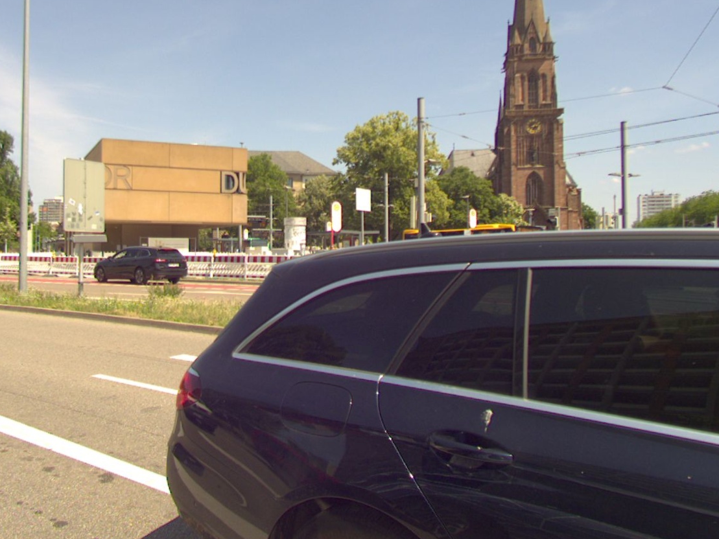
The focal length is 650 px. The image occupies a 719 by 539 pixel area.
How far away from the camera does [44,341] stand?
9.10m

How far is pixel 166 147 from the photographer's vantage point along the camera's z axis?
1463 inches

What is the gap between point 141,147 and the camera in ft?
119

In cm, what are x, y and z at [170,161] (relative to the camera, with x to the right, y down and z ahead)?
(-1146, -629, 3736)

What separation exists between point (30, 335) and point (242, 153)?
31.2 m

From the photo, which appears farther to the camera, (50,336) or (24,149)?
(24,149)

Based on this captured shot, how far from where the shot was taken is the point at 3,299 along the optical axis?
14542 mm

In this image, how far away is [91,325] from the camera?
11.0 metres

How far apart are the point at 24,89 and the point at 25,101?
294 millimetres

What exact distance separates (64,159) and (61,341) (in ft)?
19.0

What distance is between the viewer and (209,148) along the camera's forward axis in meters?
38.7

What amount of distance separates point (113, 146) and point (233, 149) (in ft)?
24.6

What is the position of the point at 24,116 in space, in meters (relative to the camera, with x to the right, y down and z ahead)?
(-8.39, -3.72, 14.88)

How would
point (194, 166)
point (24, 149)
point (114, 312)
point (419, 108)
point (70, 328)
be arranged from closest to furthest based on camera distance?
point (70, 328) < point (114, 312) < point (24, 149) < point (419, 108) < point (194, 166)

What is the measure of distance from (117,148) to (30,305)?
2477cm

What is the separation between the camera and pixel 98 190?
14313 millimetres

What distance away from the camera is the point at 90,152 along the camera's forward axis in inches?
1535

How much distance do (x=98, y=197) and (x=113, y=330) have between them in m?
5.07

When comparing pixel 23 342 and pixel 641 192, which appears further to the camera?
pixel 23 342

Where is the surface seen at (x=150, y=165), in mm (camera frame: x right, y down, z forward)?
(-12524, -5978, 36650)

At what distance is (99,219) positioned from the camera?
14.4 metres

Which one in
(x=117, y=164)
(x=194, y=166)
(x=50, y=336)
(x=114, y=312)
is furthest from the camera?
(x=194, y=166)

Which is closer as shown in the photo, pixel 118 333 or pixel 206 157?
pixel 118 333
